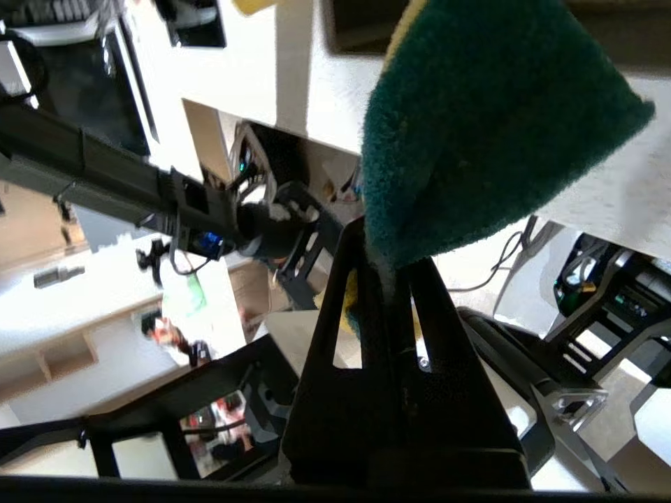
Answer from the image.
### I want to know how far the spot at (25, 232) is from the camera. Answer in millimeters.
2925 mm

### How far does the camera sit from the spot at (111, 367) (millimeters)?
4780 mm

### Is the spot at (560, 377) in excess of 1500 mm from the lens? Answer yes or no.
no

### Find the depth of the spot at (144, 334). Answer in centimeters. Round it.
502 cm

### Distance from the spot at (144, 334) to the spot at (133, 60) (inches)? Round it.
171 in

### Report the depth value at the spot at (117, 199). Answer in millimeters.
481 mm

